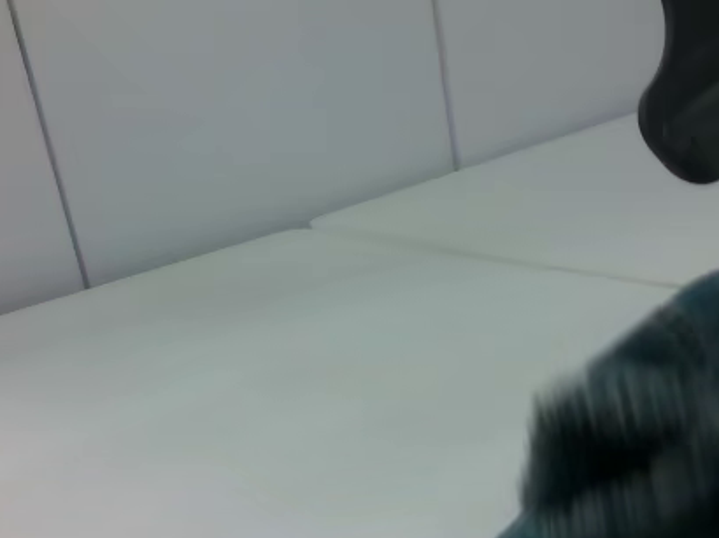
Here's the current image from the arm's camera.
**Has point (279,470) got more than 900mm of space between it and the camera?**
No.

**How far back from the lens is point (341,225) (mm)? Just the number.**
925

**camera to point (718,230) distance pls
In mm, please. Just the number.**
707

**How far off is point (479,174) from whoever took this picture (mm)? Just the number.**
1020

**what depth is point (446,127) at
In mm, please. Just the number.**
1028

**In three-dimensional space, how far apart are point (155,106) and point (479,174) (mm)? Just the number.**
325

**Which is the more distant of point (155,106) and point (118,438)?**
point (155,106)

